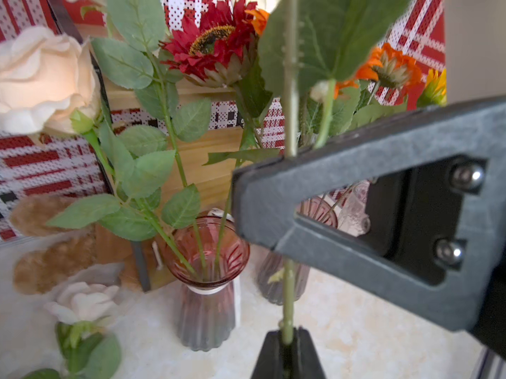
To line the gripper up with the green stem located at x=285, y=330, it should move 0 millimeters to the left and 12 millimeters up.
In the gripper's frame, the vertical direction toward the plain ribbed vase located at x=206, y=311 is down.
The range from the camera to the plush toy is 347 millimeters.
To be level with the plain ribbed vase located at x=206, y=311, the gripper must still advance 170 millimeters.
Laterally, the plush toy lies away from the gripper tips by 354 millimeters to the left.
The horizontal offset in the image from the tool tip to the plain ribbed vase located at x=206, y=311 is 110 millimeters to the left.
